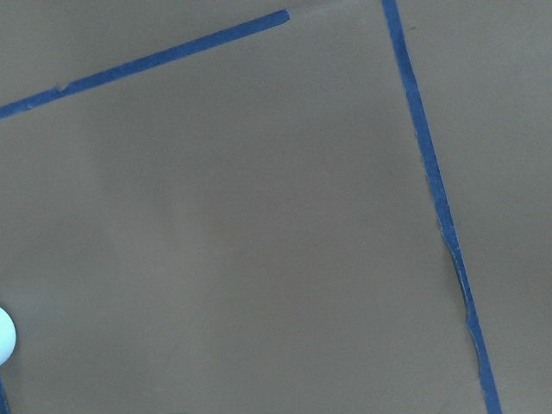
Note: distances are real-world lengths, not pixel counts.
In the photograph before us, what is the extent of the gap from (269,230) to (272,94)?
105 mm

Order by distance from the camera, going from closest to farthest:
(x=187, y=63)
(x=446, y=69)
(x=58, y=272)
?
(x=446, y=69), (x=187, y=63), (x=58, y=272)

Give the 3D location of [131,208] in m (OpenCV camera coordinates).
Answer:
(-0.117, 0.002, 0.322)

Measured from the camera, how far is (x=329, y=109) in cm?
30.0

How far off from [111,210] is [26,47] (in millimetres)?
152

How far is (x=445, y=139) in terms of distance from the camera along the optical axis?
291mm

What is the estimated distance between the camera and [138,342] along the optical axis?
1.075 feet

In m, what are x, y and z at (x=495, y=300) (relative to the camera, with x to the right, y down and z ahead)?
(0.161, 0.070, 0.293)

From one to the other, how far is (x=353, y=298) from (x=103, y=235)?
206 mm

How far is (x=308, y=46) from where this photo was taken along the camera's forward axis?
29.9 centimetres

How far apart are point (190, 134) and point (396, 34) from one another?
0.172 m

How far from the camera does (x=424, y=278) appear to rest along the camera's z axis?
298 millimetres

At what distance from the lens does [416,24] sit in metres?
0.290

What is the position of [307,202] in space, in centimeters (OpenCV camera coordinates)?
(2.3, -0.3, 30.5)

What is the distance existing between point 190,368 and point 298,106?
226mm

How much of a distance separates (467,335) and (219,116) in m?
0.249

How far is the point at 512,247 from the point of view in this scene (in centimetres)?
29.0

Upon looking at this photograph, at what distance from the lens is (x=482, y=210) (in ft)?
0.954

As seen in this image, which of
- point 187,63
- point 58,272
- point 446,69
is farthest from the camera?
point 58,272

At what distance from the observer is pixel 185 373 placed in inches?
12.77

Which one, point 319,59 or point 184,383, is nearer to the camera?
point 319,59

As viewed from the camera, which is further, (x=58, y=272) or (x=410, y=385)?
(x=58, y=272)
